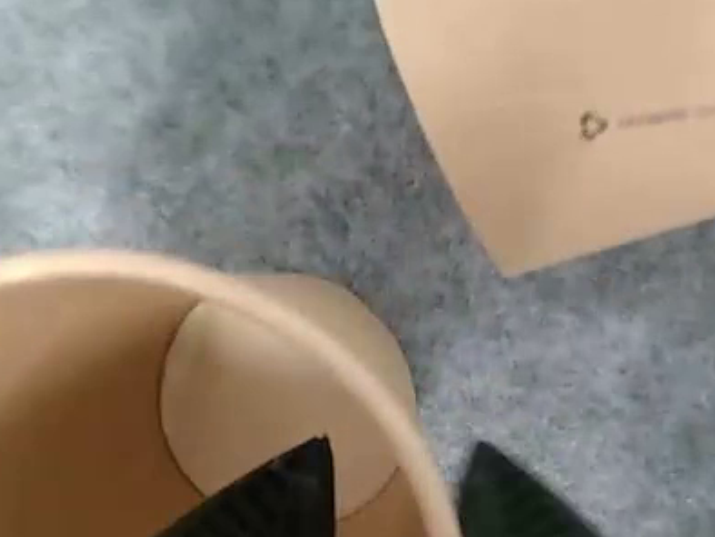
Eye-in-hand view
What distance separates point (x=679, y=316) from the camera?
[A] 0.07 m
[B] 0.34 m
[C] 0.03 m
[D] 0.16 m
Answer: D
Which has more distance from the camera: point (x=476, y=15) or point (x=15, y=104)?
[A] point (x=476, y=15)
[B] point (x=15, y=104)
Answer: B
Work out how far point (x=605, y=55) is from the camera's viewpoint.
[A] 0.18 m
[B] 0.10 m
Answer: B
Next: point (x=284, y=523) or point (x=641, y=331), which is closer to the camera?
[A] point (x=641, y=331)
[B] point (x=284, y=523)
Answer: B
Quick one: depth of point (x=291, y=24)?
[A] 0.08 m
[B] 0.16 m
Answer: B
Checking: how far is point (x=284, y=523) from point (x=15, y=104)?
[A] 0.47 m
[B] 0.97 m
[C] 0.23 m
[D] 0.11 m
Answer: D
